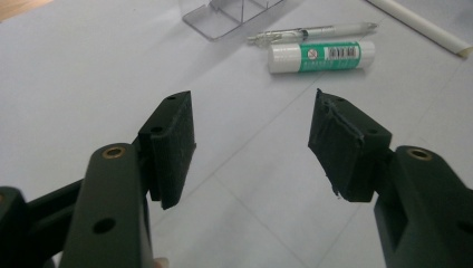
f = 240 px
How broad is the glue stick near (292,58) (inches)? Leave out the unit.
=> 0.9
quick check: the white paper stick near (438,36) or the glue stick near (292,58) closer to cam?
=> glue stick
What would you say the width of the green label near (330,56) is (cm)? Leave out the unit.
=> 2.3
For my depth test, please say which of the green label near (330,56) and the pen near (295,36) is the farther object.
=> pen
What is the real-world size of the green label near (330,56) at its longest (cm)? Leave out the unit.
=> 5.5
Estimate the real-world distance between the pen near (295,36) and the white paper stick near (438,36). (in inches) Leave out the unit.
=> 6.0
